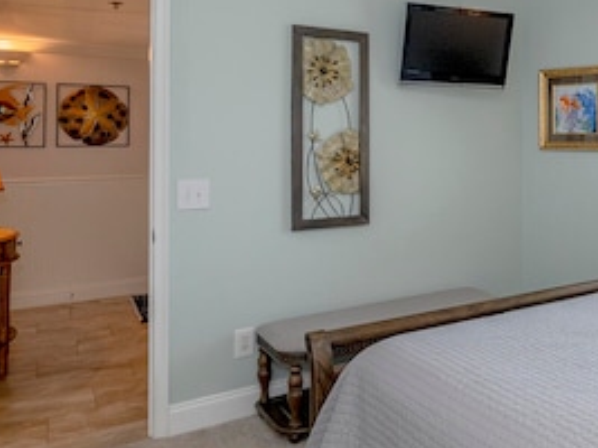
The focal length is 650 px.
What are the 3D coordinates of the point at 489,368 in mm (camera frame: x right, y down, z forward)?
(496, 376, 1636)

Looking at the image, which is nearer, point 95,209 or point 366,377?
point 366,377

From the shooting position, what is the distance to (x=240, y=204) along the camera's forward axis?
10.9 ft

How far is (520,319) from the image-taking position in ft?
6.85

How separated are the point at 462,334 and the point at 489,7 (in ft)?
8.44

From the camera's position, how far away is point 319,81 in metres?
3.39

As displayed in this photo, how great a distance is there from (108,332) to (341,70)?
113 inches

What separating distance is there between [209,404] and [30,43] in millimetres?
3933

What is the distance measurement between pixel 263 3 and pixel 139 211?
3659mm

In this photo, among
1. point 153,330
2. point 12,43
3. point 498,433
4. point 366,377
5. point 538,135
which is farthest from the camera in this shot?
point 12,43

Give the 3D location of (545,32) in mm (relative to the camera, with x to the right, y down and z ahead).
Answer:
(1511, -1185, 3780)

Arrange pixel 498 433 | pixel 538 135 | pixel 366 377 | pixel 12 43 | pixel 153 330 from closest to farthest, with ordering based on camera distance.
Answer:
1. pixel 498 433
2. pixel 366 377
3. pixel 153 330
4. pixel 538 135
5. pixel 12 43

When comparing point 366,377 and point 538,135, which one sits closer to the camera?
point 366,377

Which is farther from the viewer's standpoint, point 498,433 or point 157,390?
point 157,390

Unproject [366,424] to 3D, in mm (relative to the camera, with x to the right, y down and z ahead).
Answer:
(199, 557, 1838)

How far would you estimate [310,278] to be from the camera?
11.5 feet

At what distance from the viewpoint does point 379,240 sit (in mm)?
3646

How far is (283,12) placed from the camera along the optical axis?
333 centimetres

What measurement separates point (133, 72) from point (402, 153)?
3.65 meters

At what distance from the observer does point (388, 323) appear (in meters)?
2.17

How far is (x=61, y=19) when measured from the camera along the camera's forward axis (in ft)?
17.0

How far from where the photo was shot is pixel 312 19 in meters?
3.39

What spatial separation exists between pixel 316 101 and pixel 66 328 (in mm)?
3015
